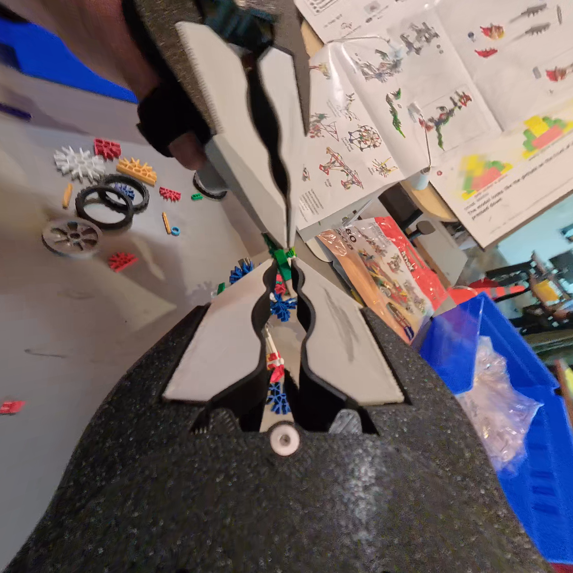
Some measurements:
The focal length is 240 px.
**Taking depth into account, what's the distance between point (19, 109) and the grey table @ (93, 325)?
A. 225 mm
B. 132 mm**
A

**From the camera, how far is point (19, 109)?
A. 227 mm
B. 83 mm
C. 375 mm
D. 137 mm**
A

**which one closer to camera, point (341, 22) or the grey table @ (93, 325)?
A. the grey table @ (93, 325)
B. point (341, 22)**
A

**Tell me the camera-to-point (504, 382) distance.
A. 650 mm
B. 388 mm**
B

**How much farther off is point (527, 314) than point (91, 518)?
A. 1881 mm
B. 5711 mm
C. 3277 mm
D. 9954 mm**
C

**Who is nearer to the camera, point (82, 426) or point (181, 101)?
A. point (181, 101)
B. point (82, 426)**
A

